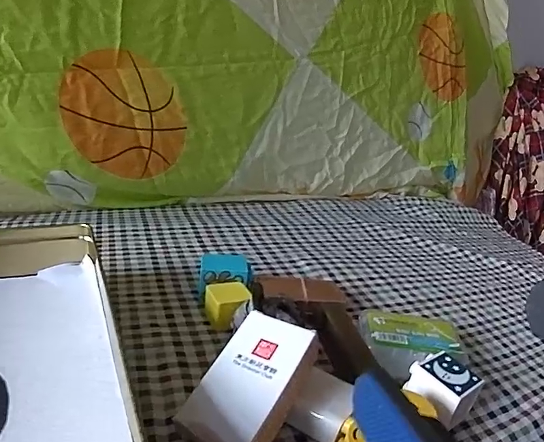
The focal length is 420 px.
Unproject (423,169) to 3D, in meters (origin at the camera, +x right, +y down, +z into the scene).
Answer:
(0.271, -0.092, 0.704)

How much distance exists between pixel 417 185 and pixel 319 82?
0.269 metres

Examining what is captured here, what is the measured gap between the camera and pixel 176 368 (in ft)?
0.800

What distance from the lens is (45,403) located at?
186 mm

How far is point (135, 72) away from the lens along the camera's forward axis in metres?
0.442

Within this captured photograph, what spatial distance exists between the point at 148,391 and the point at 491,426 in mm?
221

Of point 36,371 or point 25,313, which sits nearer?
point 36,371

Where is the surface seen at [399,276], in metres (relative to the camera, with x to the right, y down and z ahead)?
(0.134, 0.055, 0.419)

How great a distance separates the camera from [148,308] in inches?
12.08

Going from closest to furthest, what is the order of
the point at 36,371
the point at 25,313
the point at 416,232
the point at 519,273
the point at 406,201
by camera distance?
1. the point at 36,371
2. the point at 25,313
3. the point at 519,273
4. the point at 416,232
5. the point at 406,201

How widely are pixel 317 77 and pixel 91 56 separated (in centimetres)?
30.2

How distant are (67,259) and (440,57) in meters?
0.663

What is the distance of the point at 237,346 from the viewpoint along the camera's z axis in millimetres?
209

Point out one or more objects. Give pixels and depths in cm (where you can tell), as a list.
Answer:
- open gold tin (116,368)
- red logo (265,349): 20.6 cm
- basketball-print sheet (116,60): 42.6 cm

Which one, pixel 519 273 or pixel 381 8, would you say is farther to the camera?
pixel 381 8

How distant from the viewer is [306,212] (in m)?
0.577

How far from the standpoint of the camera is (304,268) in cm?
41.2

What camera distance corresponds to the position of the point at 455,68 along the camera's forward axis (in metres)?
0.672
